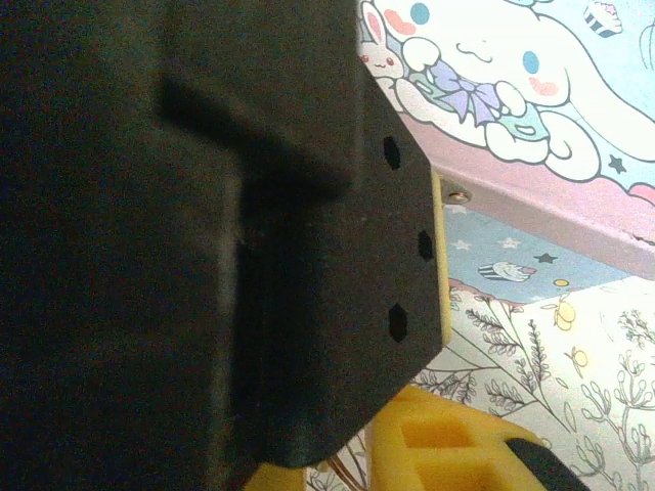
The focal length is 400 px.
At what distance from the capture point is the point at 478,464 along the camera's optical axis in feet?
0.190

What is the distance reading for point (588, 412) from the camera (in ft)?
0.543

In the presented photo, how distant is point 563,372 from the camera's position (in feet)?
0.553

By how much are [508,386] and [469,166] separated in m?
0.105

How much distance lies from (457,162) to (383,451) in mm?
68

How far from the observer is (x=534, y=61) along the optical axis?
0.114 m

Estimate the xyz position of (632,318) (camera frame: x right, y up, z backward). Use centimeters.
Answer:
(14.4, -3.5, -18.8)

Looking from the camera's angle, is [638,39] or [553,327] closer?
[638,39]

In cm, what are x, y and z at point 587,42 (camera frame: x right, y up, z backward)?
(7.9, 6.2, -12.1)

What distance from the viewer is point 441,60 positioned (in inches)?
4.25

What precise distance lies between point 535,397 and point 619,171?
0.323 feet

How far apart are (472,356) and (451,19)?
12.1 cm

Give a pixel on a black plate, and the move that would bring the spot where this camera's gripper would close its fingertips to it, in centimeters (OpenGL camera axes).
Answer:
(338,256), offset (0.0, 3.4, 4.4)

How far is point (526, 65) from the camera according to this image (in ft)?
0.369

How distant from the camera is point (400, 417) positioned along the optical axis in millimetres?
71

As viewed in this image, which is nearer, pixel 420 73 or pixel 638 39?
pixel 420 73

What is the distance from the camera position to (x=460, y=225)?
121mm
